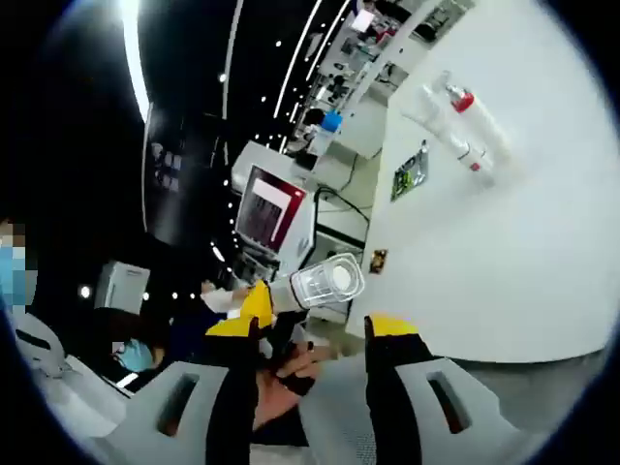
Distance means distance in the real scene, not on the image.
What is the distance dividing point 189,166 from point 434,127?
69.8cm

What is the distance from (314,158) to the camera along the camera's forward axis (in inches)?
146.87

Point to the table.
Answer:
(504,262)

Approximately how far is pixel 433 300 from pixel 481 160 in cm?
22.8

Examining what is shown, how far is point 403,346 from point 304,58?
21.388 feet

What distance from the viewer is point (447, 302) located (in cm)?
24.2

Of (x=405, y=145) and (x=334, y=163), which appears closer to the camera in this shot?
(x=405, y=145)

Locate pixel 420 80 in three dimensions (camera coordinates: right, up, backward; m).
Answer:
(0.452, 0.612, -0.592)

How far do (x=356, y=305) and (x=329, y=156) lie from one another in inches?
145.50

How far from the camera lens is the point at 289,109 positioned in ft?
17.142

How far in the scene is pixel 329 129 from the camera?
293.7cm

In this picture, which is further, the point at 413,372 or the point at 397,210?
the point at 397,210

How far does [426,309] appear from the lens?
0.905 ft

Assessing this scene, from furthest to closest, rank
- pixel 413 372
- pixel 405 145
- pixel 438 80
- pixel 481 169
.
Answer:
1. pixel 405 145
2. pixel 481 169
3. pixel 438 80
4. pixel 413 372

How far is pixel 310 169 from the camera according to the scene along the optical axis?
3.881 m

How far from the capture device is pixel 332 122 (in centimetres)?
284.3

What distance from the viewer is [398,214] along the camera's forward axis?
0.483 m

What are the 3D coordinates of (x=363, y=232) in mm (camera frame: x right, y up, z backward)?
(601, -51, -2310)
